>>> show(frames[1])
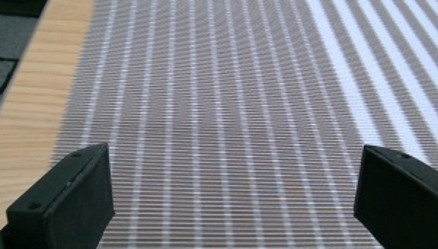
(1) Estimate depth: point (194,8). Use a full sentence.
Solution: Measured from the camera, point (194,8) is 22.0 cm away.
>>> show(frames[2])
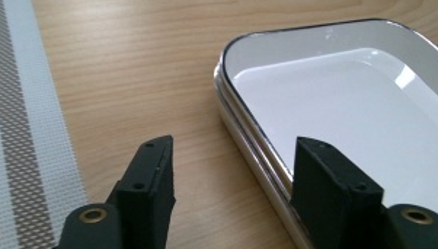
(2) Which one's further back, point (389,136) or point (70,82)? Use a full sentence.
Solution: Out of point (389,136) and point (70,82), the one further from the camera is point (389,136).
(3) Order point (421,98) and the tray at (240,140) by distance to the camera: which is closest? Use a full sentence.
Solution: Of point (421,98) and the tray at (240,140), the camera is closer to the tray at (240,140).
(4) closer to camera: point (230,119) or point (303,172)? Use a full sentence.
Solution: Point (230,119) and point (303,172) differ in depth, and the closer of them is point (303,172).
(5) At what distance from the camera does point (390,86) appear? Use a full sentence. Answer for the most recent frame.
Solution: From where the picture was taken, point (390,86) is about 21.7 cm away.
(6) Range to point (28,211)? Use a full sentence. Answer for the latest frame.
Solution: Point (28,211) appears at a camera distance of 11.3 cm.
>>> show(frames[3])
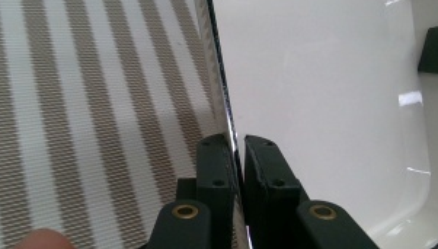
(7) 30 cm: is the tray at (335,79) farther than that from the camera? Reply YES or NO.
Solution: NO
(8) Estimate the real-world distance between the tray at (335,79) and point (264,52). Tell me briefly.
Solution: Straight-line distance, the tray at (335,79) to point (264,52): 4.8 cm.
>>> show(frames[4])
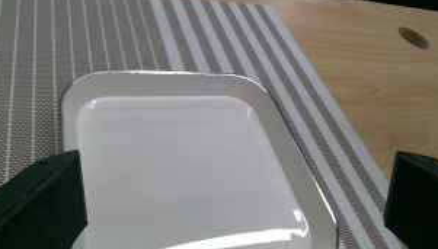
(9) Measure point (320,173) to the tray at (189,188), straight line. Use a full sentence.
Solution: The distance from point (320,173) to the tray at (189,188) is 10.4 cm.
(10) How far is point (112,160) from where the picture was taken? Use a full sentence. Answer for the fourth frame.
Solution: The camera's distance to point (112,160) comes out to 18.9 cm.
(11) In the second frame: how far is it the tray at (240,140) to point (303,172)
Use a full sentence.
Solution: distance from the tray at (240,140) to point (303,172) is roughly 5.4 cm
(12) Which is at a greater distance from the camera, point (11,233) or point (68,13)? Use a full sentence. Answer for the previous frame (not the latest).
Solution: Of point (11,233) and point (68,13), the one with the larger depth is point (68,13).
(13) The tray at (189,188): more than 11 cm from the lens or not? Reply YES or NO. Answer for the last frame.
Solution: YES
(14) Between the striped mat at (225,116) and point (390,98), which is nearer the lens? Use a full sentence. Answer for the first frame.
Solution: Of point (390,98) and the striped mat at (225,116), the shallower in depth is the striped mat at (225,116).
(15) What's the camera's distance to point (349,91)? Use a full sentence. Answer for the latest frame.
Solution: Point (349,91) lies at roughly 32.2 cm from the camera.
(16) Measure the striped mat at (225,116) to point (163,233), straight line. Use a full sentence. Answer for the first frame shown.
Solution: The 3D distance between the striped mat at (225,116) and point (163,233) comes to 6.9 cm.
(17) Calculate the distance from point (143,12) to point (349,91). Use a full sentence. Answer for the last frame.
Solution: A string stretched from point (143,12) to point (349,91) would measure 21.4 cm.
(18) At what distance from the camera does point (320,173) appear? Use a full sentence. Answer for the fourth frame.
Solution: Point (320,173) has a depth from the camera of 23.7 cm.
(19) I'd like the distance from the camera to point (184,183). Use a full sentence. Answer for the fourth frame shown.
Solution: The camera depth at point (184,183) is 19.5 cm.
